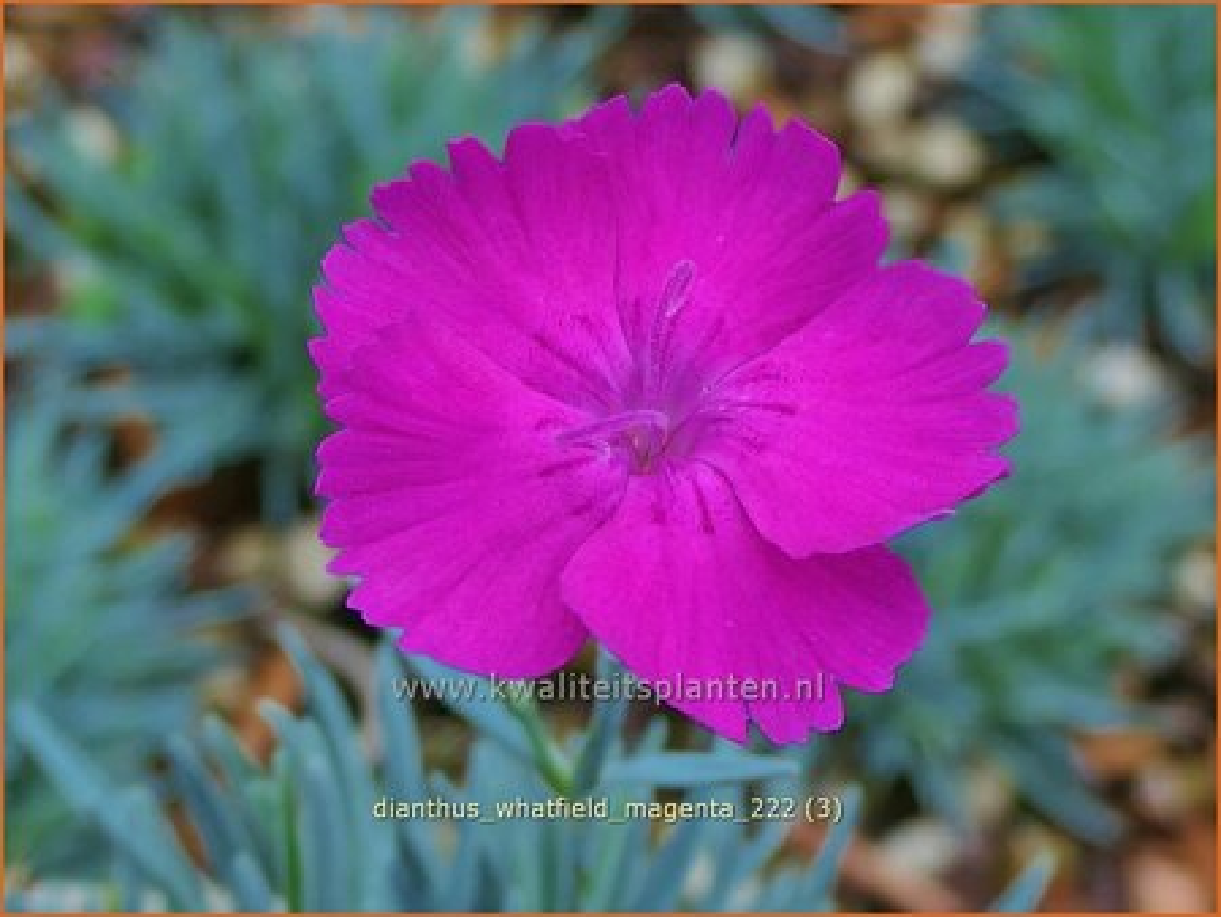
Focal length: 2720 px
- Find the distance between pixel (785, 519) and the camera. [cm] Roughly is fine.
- 10 cm.
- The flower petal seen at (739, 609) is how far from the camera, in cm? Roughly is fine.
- 10 cm.
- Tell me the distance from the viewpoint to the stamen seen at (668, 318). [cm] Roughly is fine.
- 11 cm.
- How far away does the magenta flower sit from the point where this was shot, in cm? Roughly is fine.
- 11 cm.
